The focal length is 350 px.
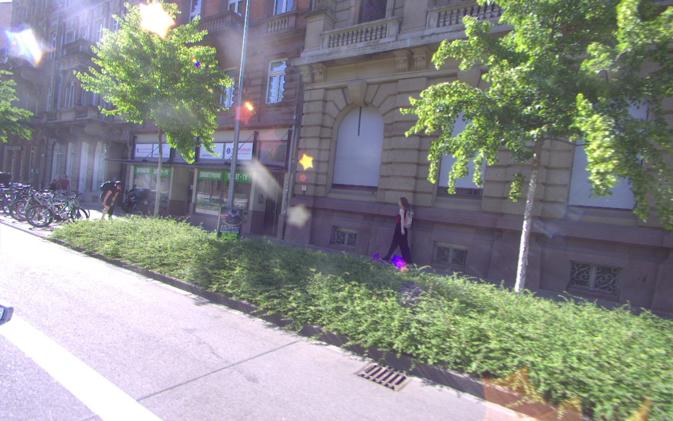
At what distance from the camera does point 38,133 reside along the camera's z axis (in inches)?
1070

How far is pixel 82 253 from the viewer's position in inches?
307

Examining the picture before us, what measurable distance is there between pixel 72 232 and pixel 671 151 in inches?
450

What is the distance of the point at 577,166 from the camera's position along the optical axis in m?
8.70

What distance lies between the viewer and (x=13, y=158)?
102ft

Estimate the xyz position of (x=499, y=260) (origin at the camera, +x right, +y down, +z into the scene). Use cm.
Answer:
(422, 101, 905)

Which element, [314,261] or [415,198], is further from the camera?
[415,198]

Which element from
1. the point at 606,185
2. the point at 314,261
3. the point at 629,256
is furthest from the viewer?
the point at 629,256

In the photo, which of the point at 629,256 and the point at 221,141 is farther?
the point at 221,141

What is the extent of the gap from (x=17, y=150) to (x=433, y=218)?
35.5 metres

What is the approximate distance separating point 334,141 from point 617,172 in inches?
389

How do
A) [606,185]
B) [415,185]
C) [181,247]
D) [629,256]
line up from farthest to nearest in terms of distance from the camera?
[415,185], [629,256], [181,247], [606,185]

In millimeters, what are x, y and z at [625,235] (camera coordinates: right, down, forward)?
(6514, 342, 7846)

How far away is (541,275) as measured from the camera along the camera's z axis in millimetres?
8620

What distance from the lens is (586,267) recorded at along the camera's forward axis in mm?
8385

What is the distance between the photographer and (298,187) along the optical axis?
12855 millimetres

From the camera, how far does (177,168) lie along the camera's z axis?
17242mm

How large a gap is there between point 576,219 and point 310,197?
8.06 meters

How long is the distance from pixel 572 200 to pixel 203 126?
10.6 meters

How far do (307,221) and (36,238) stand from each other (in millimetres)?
7656

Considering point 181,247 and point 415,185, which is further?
point 415,185

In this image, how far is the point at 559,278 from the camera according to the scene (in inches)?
333

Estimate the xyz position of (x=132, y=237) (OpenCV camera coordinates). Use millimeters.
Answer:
(-4634, 380, 7810)
